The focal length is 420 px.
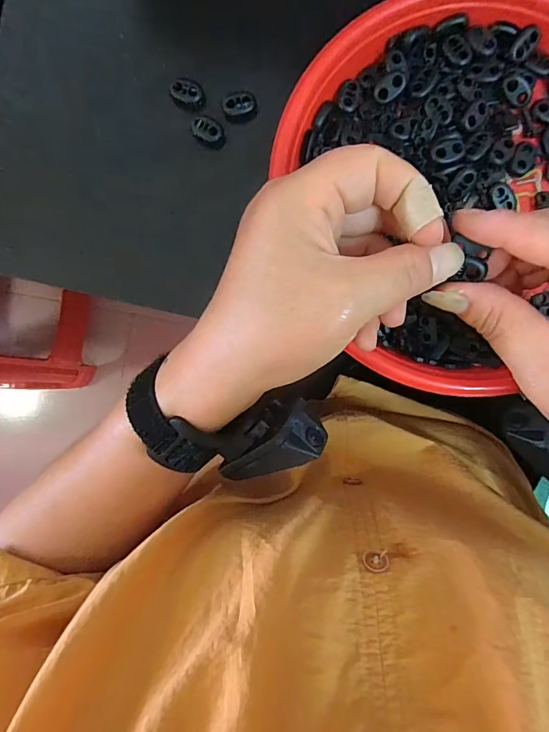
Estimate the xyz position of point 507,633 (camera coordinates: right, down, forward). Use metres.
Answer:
(0.099, 0.113, 0.177)

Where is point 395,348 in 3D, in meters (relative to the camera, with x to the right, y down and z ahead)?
(0.077, -0.011, 0.268)

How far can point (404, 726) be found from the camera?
0.537ft

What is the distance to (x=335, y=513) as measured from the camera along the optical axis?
0.24 metres

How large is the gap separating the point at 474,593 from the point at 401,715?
0.198ft

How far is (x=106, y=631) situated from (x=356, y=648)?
0.11 m

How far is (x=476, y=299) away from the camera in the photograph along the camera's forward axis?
18.9 centimetres

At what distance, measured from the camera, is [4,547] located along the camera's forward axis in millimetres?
249

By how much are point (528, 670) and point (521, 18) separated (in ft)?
1.14

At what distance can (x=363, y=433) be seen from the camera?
1.013ft

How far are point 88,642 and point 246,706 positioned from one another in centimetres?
7.5

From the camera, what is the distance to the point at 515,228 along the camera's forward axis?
165mm

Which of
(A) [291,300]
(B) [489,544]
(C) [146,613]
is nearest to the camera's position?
(A) [291,300]

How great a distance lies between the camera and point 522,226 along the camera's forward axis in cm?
16.4

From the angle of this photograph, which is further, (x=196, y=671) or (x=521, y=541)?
(x=521, y=541)

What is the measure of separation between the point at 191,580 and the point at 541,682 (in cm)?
15.6

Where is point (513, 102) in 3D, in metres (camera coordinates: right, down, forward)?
(0.152, -0.167, 0.264)

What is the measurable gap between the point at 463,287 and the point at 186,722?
20.5 cm

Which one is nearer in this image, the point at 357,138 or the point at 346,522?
the point at 346,522

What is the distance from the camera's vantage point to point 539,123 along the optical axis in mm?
266

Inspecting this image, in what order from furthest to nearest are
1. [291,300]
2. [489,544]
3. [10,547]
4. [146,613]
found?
[10,547] > [489,544] > [146,613] > [291,300]

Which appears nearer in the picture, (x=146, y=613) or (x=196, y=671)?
(x=196, y=671)

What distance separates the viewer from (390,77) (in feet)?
0.84
